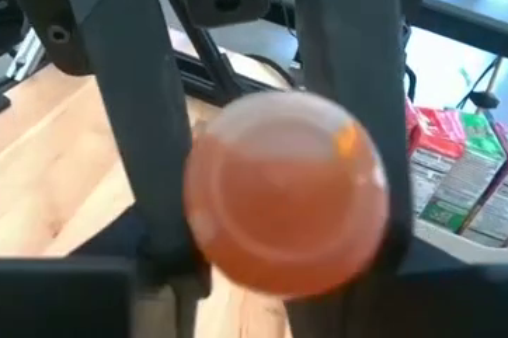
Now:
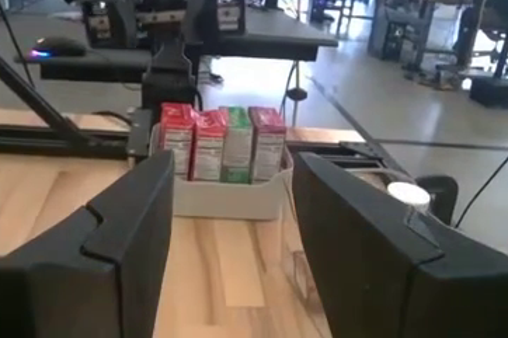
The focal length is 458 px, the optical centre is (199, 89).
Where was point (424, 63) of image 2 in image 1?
out of view
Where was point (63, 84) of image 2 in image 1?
hidden
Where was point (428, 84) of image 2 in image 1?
out of view
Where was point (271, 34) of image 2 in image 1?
[493, 17]
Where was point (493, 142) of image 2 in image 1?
out of view
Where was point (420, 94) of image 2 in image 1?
out of view
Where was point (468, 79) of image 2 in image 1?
out of view
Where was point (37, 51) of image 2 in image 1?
out of view
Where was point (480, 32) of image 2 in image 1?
out of view
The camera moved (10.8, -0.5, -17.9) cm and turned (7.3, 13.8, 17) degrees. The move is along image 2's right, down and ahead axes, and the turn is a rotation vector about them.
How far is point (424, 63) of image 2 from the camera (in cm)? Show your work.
Match in image 1: out of view, so can't triangulate
Estimated depth ~ 438.1 cm
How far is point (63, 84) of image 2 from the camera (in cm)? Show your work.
Match in image 1: hidden, so can't triangulate
Estimated depth ~ 109.7 cm
